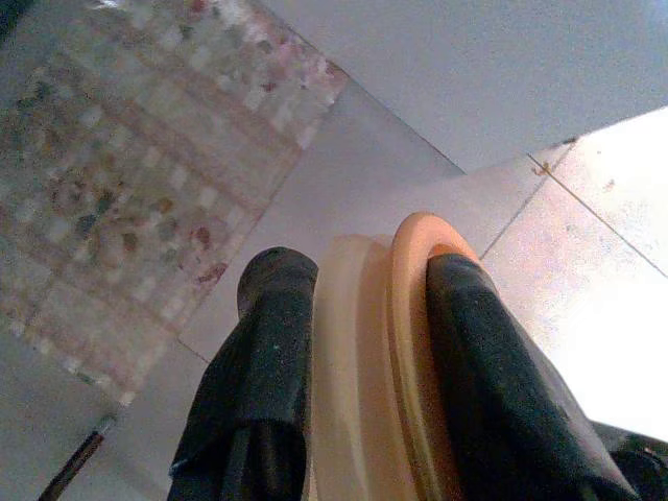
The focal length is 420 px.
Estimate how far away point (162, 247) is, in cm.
65.9
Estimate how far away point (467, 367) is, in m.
0.060
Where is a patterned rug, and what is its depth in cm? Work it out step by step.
Position in the image: (151, 141)
Edge pixels: (23, 97), (241, 241)
Span in pixels = sqrt((241 - 23)^2 + (241 - 97)^2) = 261 px
Real span ≈ 39.4 cm
Distance from the camera = focal length * real span / span in pixels = 420 * 39.4 / 261 = 63.4 cm
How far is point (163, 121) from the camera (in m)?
0.644
